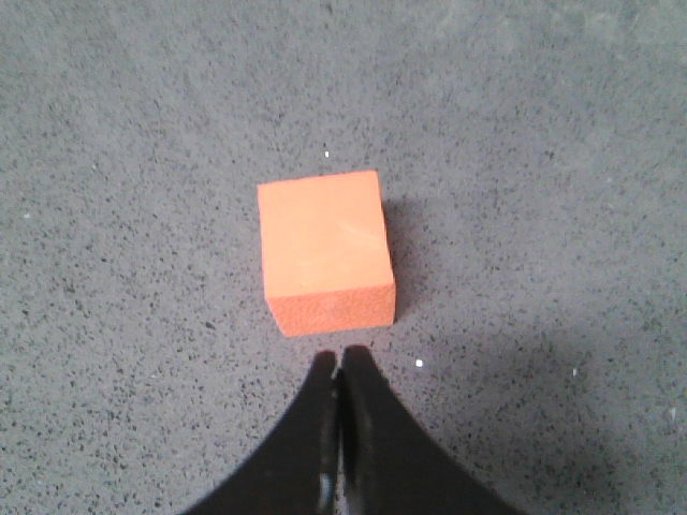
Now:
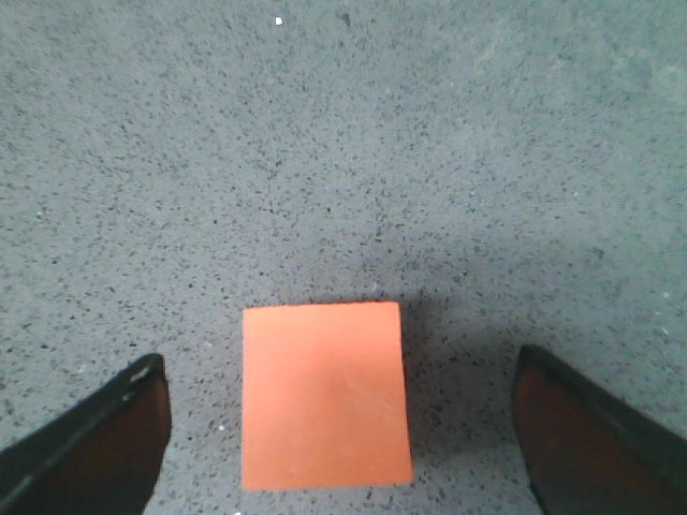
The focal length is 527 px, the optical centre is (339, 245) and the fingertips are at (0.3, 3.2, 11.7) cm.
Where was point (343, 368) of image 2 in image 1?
[336, 216]
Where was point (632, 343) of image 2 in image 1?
[583, 217]
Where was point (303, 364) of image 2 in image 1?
[305, 216]
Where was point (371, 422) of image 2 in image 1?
[360, 249]
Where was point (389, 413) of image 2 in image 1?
[373, 242]
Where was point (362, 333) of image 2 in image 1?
[349, 192]
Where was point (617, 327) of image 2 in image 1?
[569, 207]
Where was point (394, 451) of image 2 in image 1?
[379, 267]
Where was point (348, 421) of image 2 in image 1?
[342, 249]
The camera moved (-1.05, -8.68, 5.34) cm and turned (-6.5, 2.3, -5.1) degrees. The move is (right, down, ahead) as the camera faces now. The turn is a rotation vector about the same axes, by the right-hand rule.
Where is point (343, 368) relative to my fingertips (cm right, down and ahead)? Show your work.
Same point in image 1: (336, 216)
Lens distortion: small
Corrected for the turn = (336, 216) rotated by (6.5, -2.3, 5.1) degrees = (320, 154)
Shift in y = 154 - 368 = -214 px
Pixels from centre = 154 - 245 = -91 px
Depth = (focal length * move down - pixels from centre * move ahead) / shift = (527 * (-8.68) - (-91) * 5.34) / (-214) = (-4574.36 - (-485.94)) / (-214) = -4088.42 / (-214) = 19.1 cm
Right of the camera = (x - centre x) * depth / focal length = (343 - 339) * 19.1 / 527 = 0.1 cm
Down from the camera = (y - centre y) * depth / focal length = (368 - 245) * 19.1 / 527 = 4.5 cm
Offset = (right, down, depth) - fingertips = (0.1, 4.5, 19.1) - (0.3, 3.2, 11.7) = (-0.2, 1.3, 7.4) cm
Between the fingers? no
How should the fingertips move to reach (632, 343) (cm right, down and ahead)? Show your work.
Same point in image 1: (583, 217)
Lens distortion: small
Corrected for the turn = (583, 217) rotated by (6.5, -2.3, 5.1) degrees = (564, 178)
Shift in y = 178 - 343 = -165 px
Pixels from centre = 178 - 245 = -67 px
Depth = (focal length * move down - pixels from centre * move ahead) / shift = (527 * (-8.68) - (-67) * 5.34) / (-165) = (-4574.36 - (-357.78)) / (-165) = -4216.58 / (-165) = 25.6 cm
Right of the camera: about 14.1 cm
Down from the camera: about 4.7 cm
Offset = (right, down, depth) - fingertips = (14.1, 4.7, 25.6) - (0.3, 3.2, 11.7) = (13.8, 1.5, 13.9) cm
Between the fingers? no
